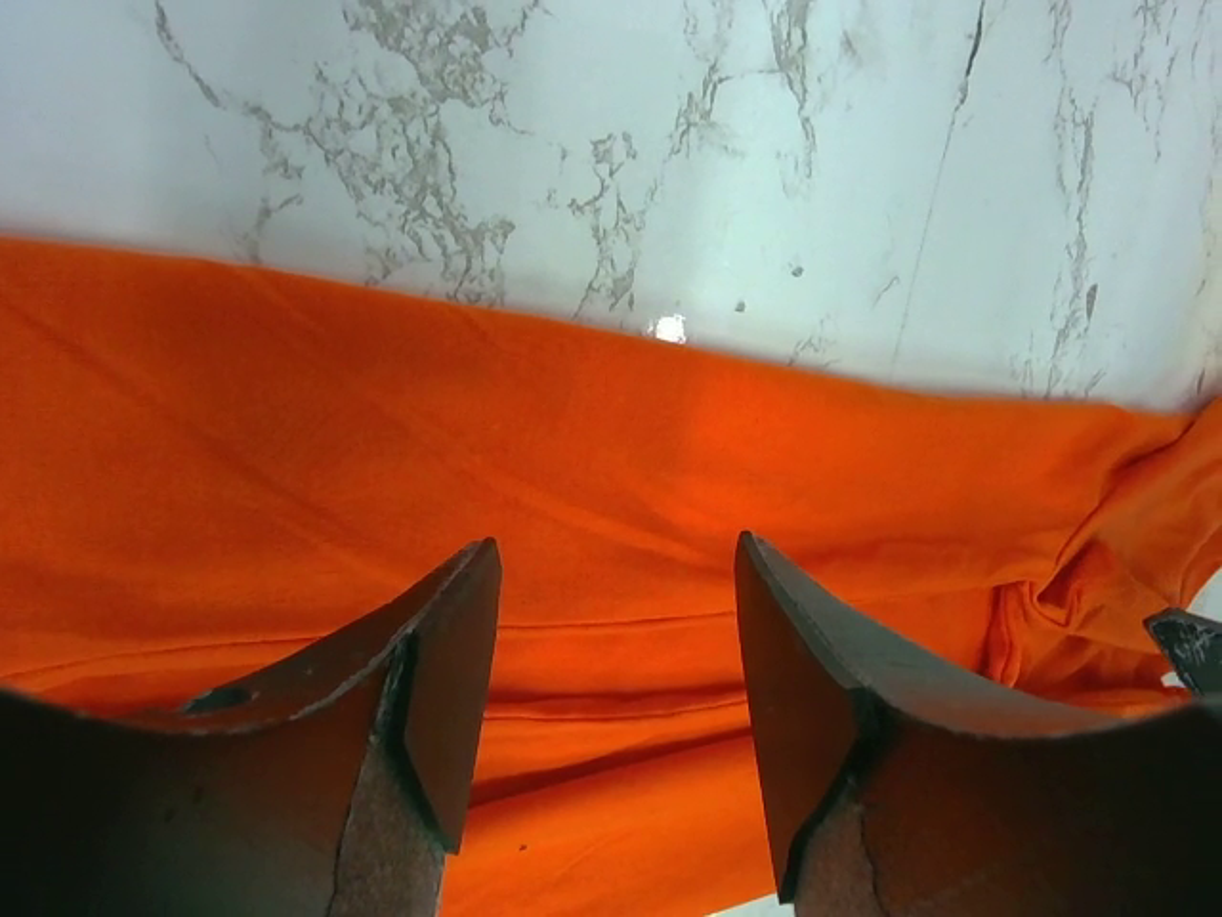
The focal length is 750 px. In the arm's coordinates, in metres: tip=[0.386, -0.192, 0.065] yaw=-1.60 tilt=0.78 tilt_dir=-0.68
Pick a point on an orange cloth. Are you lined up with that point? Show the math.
Orange cloth: pixel (243, 449)
Spot straight below the gripper: (516, 489)
Gap right in the image ≈ -0.061 m
Gap up in the image ≈ 0.019 m
Image right, in the arm's axes = (cos(yaw), sin(yaw)) = (cos(-1.60), sin(-1.60)) = (-0.029, -1.000)
Image up, in the arm's axes = (-sin(yaw), cos(yaw)) = (1.000, -0.029)
Move = gap right × image right + gap up × image up = -0.061 × (-0.029, -1.000) + 0.019 × (1.000, -0.029) = (0.021, 0.060) m
New position = tip + move = (0.386, -0.192) + (0.021, 0.060) = (0.407, -0.132) m
Distance to move = √(0.021² + 0.060²) = 0.064 m
Lined up (within 0.02 m)? 0.064 ≥ 0.02, so no
